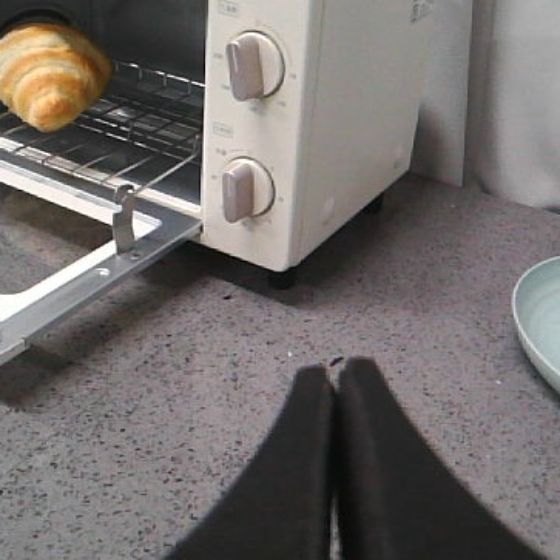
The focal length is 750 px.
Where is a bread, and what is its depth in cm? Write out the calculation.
Location: (48, 71)
Edges: (7, 33), (84, 109)
Span in the image = √((84 − 7)² + (109 − 33)²) = 108 px
Actual span ≈ 7.7 cm
Depth = focal length × actual span ÷ span in the image = 750 × 7.7 ÷ 108 = 53.5 cm
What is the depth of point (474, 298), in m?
0.517
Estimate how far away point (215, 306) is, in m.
0.473
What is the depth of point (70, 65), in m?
0.503
